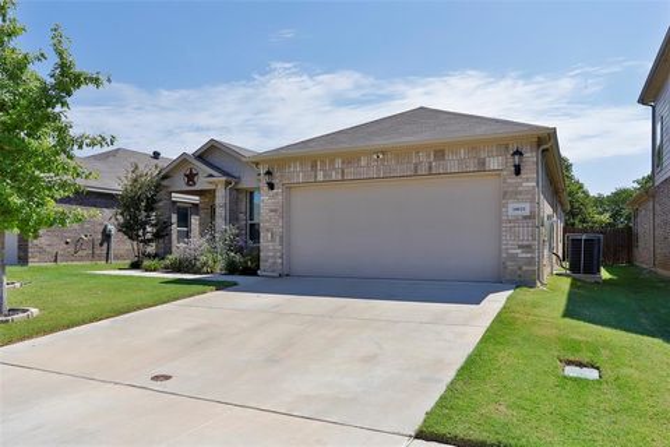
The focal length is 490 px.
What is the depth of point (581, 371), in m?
4.73
